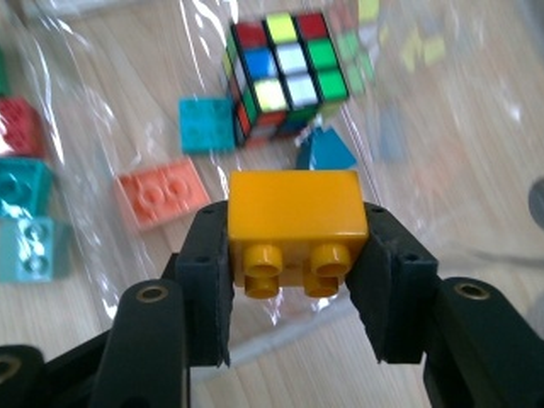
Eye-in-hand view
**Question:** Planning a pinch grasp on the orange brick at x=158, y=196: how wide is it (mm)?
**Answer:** 30

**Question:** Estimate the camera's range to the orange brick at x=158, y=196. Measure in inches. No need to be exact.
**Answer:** 8

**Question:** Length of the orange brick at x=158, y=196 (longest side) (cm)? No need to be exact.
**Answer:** 5

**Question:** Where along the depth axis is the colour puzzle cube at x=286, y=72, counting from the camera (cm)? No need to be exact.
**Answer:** 20

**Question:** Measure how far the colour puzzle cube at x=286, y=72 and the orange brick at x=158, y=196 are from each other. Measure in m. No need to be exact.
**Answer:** 0.10

